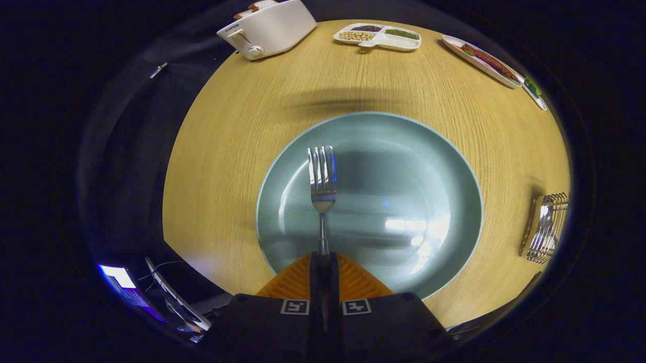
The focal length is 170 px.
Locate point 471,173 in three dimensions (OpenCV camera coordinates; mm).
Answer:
(128, -10, 106)

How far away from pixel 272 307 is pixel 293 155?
0.142m

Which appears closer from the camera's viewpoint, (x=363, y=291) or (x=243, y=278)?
(x=363, y=291)

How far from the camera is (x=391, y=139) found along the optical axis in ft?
0.499

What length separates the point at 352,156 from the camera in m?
0.163

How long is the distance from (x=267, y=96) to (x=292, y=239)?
23.3 cm

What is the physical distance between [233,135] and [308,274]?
0.766 ft

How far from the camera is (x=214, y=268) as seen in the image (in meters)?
0.203

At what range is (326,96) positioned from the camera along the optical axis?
0.628 ft

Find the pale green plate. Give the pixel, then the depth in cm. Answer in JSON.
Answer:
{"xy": [431, 167], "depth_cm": 13.8}

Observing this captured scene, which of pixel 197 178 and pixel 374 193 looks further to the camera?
pixel 197 178

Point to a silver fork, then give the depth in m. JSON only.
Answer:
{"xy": [322, 177], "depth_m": 0.158}

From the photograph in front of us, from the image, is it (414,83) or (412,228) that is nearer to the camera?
(412,228)

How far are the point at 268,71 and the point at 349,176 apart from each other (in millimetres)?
278

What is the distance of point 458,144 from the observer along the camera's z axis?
0.449ft

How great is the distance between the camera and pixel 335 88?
191mm

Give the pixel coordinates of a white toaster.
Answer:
(267, 27)

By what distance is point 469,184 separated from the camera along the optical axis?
109 mm

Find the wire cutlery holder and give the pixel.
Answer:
(546, 227)

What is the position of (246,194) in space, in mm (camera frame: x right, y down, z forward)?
(-96, 17, 198)

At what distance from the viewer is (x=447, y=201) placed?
0.129m
